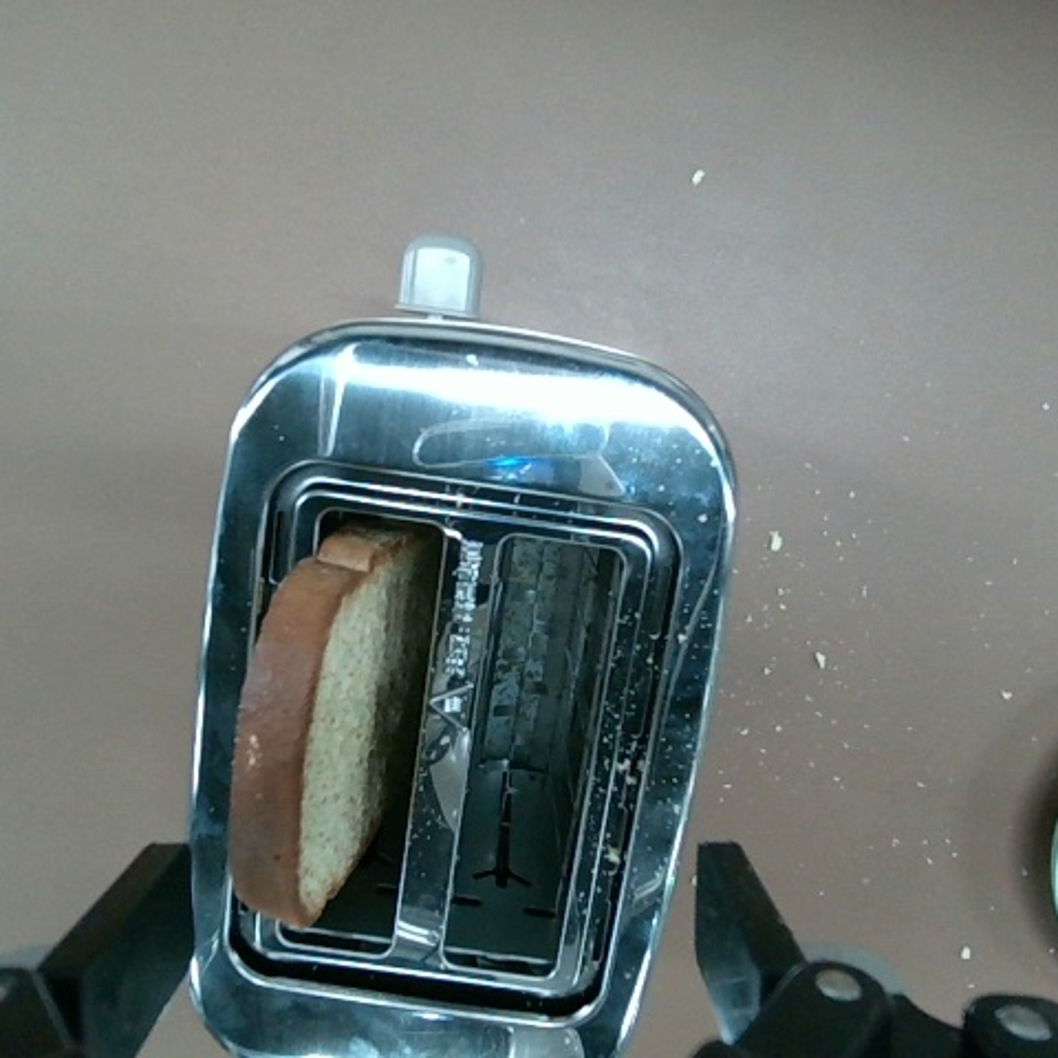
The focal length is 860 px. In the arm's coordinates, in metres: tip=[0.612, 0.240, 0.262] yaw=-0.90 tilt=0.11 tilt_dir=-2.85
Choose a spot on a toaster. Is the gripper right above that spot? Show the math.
Toaster: pixel (461, 684)
Going straight down, the gripper lands at: (476, 697)
Offset right in the image: about -0.005 m
Offset up in the image: about 0.004 m
Image right, in the arm's axes = (cos(yaw), sin(yaw)) = (cos(-0.90), sin(-0.90)) = (0.622, -0.783)
Image up, in the arm's axes = (-sin(yaw), cos(yaw)) = (0.783, 0.622)
Move = offset right * image right + offset up * image up = -0.005 * (0.622, -0.783) + 0.004 * (0.783, 0.622) = (0.000, 0.006) m
New position = tip + move = (0.612, 0.240) + (0.000, 0.006) = (0.612, 0.246) m
Distance to move = sqrt(0.000^2 + 0.006^2) = 0.006 m
Lined up (within 0.02 m)? 0.006 < 0.02, so yes
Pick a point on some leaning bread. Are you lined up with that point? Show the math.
Leaning bread: pixel (327, 715)
Going straight down, the gripper lands at: (476, 697)
Offset right in the image: about -0.036 m
Offset up in the image: about 0.007 m, after correcting for the viewing angle (in raw pixels, the point is below the landing spot)
Image right, in the arm's axes = (cos(yaw), sin(yaw)) = (cos(-0.90), sin(-0.90)) = (0.622, -0.783)
Image up, in the arm's axes = (-sin(yaw), cos(yaw)) = (0.783, 0.622)
Move = offset right * image right + offset up * image up = -0.036 * (0.622, -0.783) + 0.007 * (0.783, 0.622) = (-0.017, 0.033) m
New position = tip + move = (0.612, 0.240) + (-0.017, 0.033) = (0.595, 0.273) m
Distance to move = sqrt((-0.017)^2 + 0.033^2) = 0.037 m
Lined up (within 0.02 m)? 0.037 >= 0.02, so no
